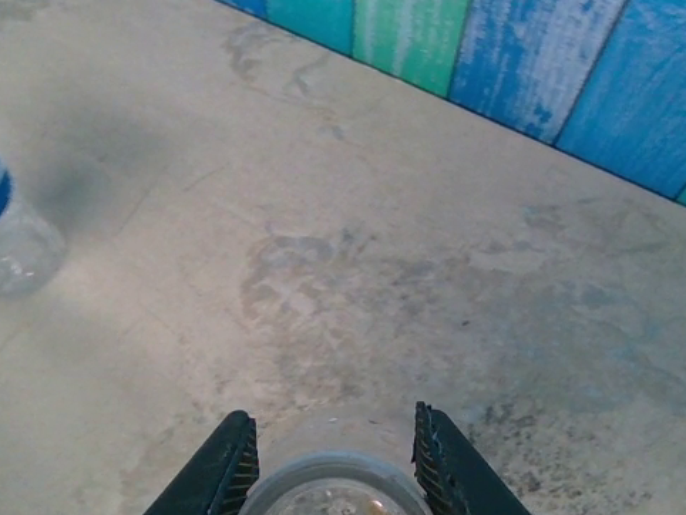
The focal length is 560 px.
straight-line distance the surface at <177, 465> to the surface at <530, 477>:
0.20m.
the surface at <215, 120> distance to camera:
0.44m.
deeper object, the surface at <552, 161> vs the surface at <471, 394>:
The surface at <552, 161>.
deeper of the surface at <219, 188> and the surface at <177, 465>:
The surface at <219, 188>.
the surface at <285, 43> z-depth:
0.48m.
